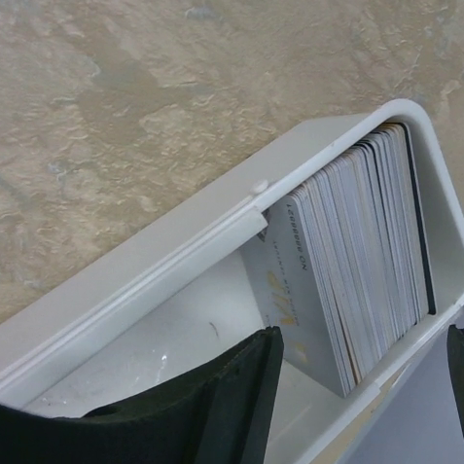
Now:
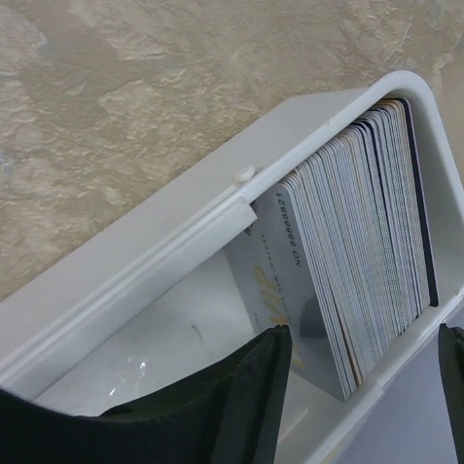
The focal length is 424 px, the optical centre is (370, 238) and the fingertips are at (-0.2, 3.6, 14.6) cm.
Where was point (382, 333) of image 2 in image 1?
[381, 337]
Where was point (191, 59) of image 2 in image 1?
[219, 86]
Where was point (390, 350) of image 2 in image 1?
[388, 353]
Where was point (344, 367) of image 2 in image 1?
[345, 366]
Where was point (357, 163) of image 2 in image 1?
[359, 180]
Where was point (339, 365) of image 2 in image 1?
[339, 364]
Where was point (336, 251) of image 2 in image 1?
[338, 258]
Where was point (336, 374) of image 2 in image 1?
[336, 373]
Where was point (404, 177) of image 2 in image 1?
[403, 193]
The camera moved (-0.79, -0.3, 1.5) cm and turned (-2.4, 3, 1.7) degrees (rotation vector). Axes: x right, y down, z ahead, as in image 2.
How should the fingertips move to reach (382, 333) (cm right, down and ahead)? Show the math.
In image 1: (381, 337)
Lens distortion: small
Corrected for the turn = (381, 337) rotated by (2.4, -3, -1.7) degrees = (361, 318)
Disparity in x = 361 − 382 = -21 px
Pixels from centre = 361 − 370 = -9 px
Depth = (focal length × move right − pixels from centre × move ahead) ÷ disparity = (424 × (-0.79) − (-9) × 1.5) ÷ (-21) = (-334.96 − (-13.5)) ÷ (-21) = -321.46 ÷ (-21) = 15.3 cm
Right of the camera = (x − centre x) × depth ÷ focal length = (382 − 370) × 15.3 ÷ 424 = 0.4 cm
Down from the camera = (y − centre y) × depth ÷ focal length = (333 − 238) × 15.3 ÷ 424 = 3.4 cm
From the fingertips = (right, down, depth) − fingertips = (0.4, 3.4, 15.3) − (-0.2, 3.6, 14.6) = (0.6, -0.2, 0.7) cm
Between the fingers? maybe
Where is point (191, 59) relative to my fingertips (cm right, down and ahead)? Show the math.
In image 1: (219, 86)
Lens distortion: small
Corrected for the turn = (219, 86) rotated by (2.4, -3, -1.7) degrees = (186, 67)
Disparity in y = 67 − 59 = 8 px, too small to triangulate
Depth ≈ 14.4 cm
Right of the camera = (x − centre x) × depth ÷ focal length = (191 − 370) × 14.4 ÷ 424 = -6.1 cm
Down from the camera = (y − centre y) × depth ÷ focal length = (59 − 238) × 14.4 ÷ 424 = -6.1 cm
From the fingertips = (right, down, depth) − fingertips = (-6.1, -6.1, 14.4) − (-0.2, 3.6, 14.6) = (-5.9, -9.7, -0.2) cm
Between the fingers? no
